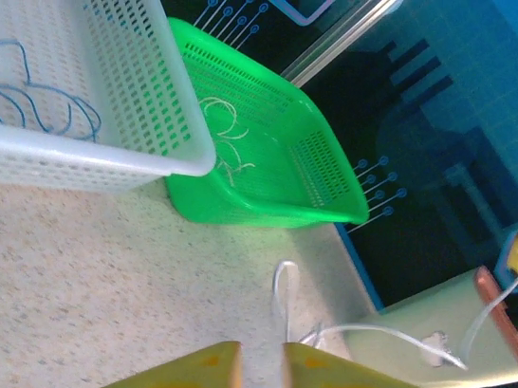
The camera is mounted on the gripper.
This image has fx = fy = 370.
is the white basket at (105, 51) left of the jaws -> yes
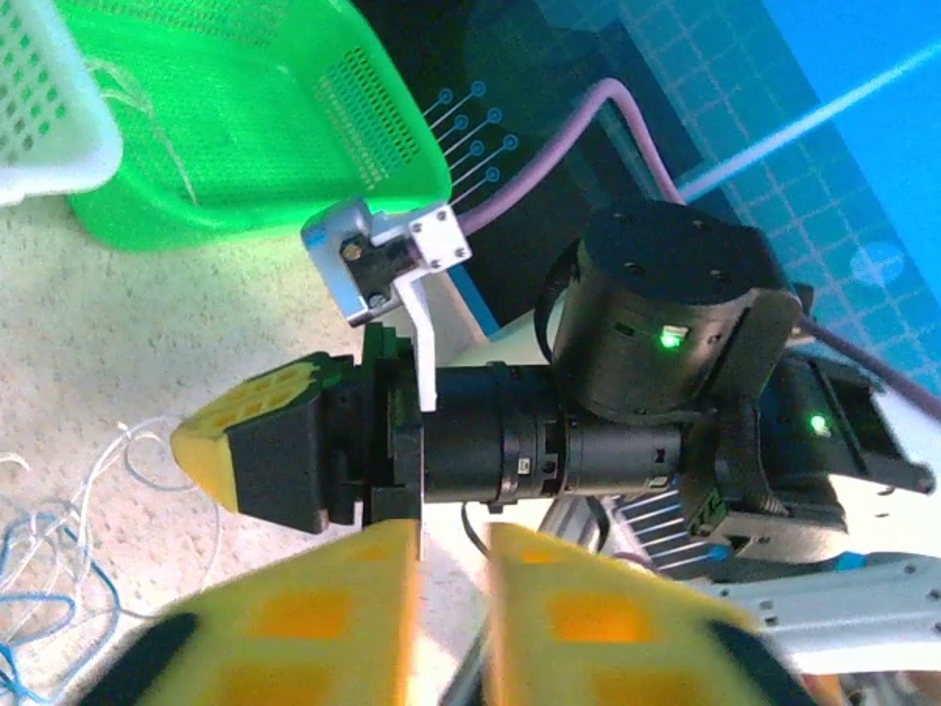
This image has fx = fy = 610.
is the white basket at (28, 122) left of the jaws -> yes
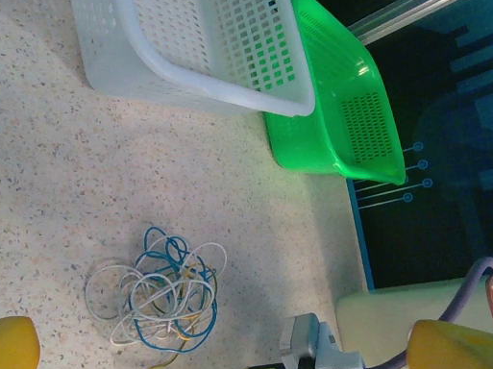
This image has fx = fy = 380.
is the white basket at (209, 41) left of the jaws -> yes
